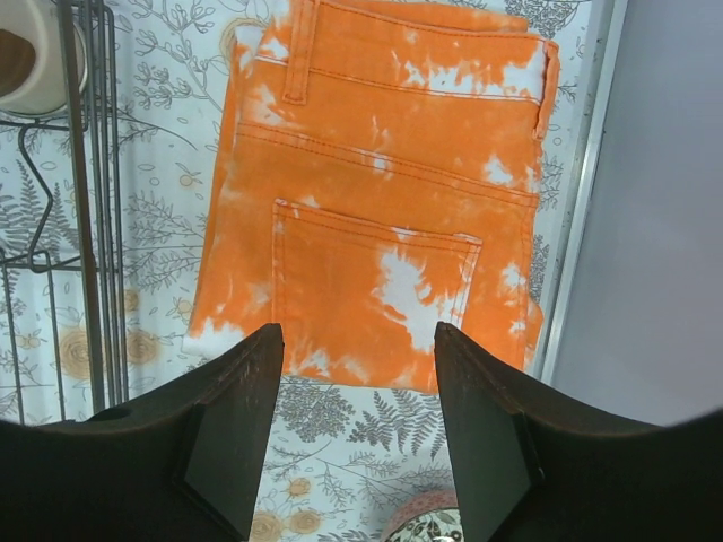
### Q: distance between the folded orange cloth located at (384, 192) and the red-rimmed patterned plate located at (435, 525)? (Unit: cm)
28.4 cm

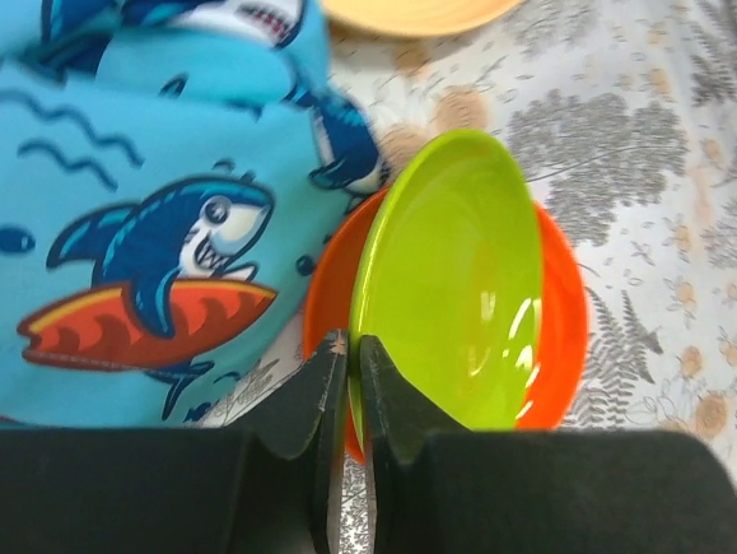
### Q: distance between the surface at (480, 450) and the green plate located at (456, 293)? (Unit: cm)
18.3 cm

